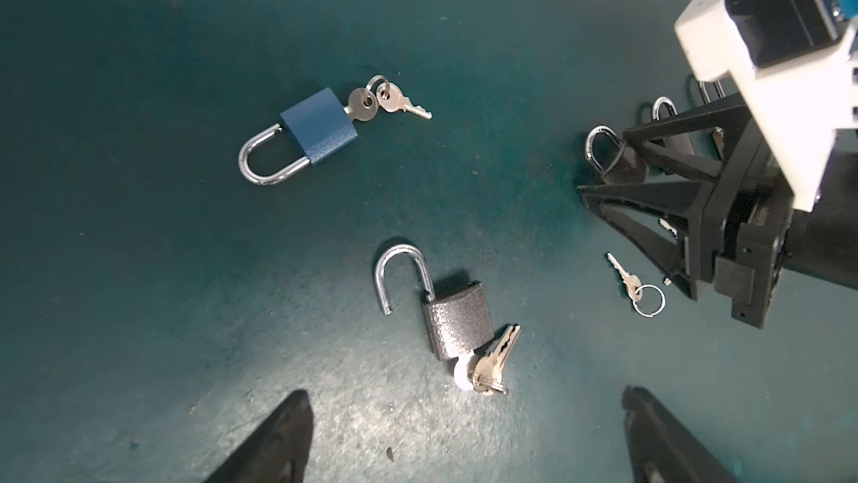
Sorting by position in the frame with the highest in the image listed first, which of the blue padlock at (318, 131) or the grey padlock at (455, 318) comes first? The blue padlock.
If the photo were rotated 180 degrees, would the blue padlock at (318, 131) be to the right or left of the grey padlock at (455, 318)? Right.
From the camera's angle, does the grey padlock at (455, 318) head right if it's pushed away from the blue padlock at (318, 131)? Yes.
